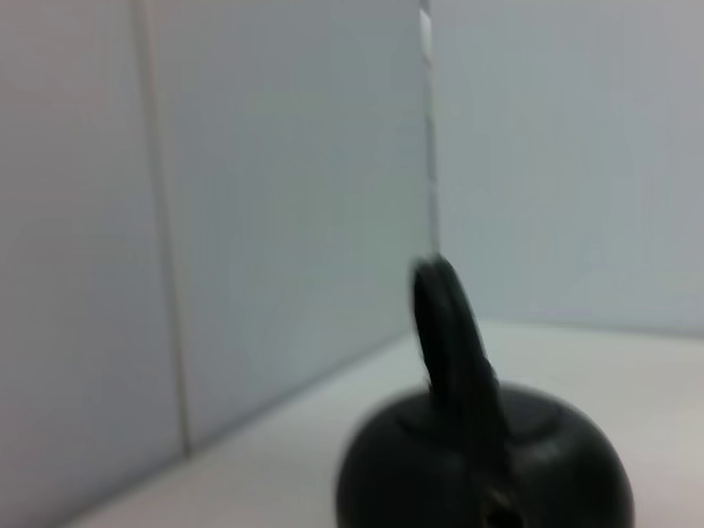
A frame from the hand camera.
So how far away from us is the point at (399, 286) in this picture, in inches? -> 32in.
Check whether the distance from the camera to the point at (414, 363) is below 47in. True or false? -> True.
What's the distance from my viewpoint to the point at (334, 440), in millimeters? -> 564mm.
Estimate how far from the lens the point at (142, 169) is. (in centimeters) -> 51cm.
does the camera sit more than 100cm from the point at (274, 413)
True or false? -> False.
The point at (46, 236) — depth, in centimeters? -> 45cm.
